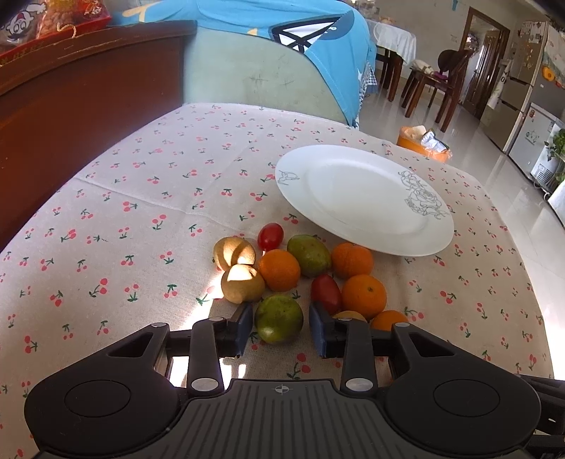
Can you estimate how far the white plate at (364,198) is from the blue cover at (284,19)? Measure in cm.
roughly 32.0 centimeters
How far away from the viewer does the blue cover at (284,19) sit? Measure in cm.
roughly 30.5 centimeters
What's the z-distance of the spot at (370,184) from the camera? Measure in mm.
roughly 300 millimeters
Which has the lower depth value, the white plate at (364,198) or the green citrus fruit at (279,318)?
the green citrus fruit
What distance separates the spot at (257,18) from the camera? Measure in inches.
roughly 12.2 inches
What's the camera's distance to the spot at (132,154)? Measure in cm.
roughly 28.4 centimeters
